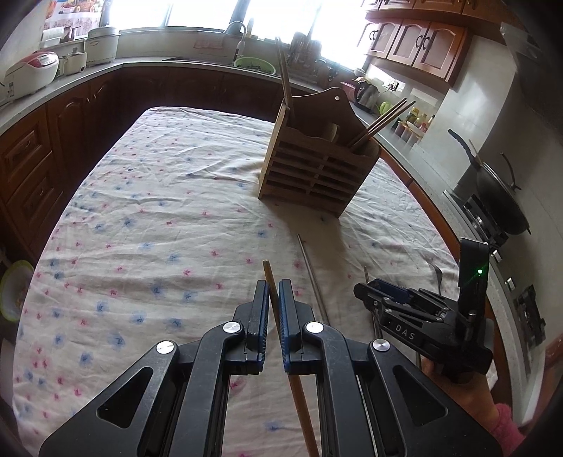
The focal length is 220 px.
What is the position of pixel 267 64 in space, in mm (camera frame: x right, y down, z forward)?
(-27, -1243, 1281)

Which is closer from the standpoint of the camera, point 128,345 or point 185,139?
point 128,345

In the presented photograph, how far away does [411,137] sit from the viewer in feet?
3.238

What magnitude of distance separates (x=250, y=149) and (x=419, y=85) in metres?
1.568

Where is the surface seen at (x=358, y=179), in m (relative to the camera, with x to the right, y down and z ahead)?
(0.130, -0.077, 0.300)

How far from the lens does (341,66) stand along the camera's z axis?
4.928 ft

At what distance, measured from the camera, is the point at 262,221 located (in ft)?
0.950

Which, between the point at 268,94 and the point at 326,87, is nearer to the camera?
the point at 268,94

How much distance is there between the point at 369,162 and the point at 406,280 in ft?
0.653

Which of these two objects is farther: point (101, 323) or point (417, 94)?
point (417, 94)

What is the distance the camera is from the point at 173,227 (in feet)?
0.787

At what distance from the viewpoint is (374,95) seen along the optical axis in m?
1.249

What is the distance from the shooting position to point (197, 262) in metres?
0.220

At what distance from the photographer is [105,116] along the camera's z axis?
3.014 ft

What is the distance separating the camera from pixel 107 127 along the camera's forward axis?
1002 millimetres

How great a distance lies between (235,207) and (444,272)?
0.448 meters

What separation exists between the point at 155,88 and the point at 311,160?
4.487ft
